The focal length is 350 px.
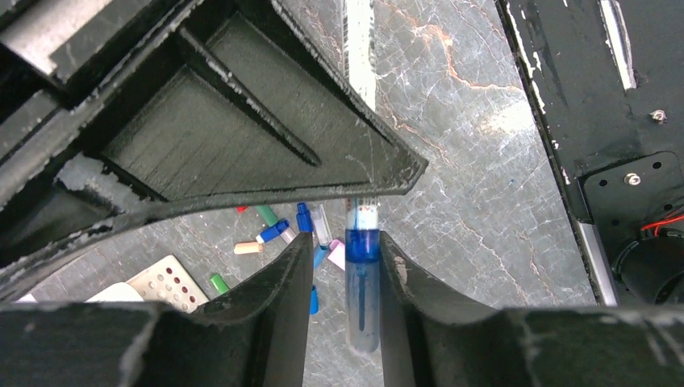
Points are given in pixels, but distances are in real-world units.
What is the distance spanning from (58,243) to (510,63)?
0.32 metres

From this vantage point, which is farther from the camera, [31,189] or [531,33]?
[531,33]

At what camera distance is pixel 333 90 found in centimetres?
10.6

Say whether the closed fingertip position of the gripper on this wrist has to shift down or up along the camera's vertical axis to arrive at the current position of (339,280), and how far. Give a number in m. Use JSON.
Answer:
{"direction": "down", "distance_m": 0.079}

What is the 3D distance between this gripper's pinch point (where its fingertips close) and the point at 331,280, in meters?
0.26

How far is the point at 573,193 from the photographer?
0.32 m

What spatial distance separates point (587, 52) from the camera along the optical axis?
277 millimetres

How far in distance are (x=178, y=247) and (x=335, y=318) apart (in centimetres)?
21.1

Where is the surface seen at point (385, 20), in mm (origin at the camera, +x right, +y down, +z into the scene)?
(33, -150, 300)

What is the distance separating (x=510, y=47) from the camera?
28.7 centimetres

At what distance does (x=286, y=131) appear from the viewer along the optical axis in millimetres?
100

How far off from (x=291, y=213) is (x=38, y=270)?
30.9 cm

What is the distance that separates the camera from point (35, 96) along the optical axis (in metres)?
0.07

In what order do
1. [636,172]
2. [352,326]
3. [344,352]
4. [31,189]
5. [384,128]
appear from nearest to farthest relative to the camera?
[31,189]
[384,128]
[352,326]
[636,172]
[344,352]

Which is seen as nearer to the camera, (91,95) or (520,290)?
(91,95)

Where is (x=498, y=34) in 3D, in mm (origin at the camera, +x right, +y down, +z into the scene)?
(124, -132, 286)

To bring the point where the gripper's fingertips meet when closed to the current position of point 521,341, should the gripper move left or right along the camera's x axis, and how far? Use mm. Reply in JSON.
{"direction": "right", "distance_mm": 18}

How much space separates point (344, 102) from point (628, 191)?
0.31 m

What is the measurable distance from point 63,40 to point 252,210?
33.4cm

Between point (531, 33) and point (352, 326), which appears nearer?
point (352, 326)

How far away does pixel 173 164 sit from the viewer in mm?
89

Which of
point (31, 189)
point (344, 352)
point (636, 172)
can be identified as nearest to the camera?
point (31, 189)

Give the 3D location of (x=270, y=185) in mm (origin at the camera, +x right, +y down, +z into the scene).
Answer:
(-22, -2, 100)

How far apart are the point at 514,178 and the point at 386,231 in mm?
132

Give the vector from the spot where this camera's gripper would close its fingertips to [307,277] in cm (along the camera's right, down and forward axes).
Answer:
(-1.1, 0.9, -3.2)

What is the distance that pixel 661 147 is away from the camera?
0.935 ft

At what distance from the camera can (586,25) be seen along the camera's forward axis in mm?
271
